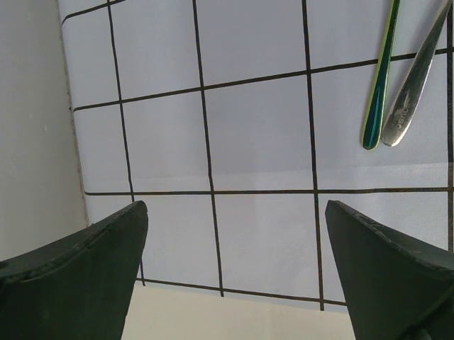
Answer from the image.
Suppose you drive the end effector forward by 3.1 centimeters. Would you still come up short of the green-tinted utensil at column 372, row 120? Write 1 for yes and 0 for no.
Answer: 1
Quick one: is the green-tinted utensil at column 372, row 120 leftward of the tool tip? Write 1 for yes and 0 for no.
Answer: 0
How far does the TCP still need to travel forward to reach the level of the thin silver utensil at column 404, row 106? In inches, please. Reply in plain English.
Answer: The fingertips would draw even with the thin silver utensil at column 404, row 106 after a forward move of 2.7 inches.
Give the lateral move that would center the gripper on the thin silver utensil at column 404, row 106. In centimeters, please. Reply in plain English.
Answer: The left/right displacement of the thin silver utensil at column 404, row 106 relative to the tool tip is 10.4 centimeters to the right.
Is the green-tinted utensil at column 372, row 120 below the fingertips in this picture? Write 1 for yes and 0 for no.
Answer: 0.
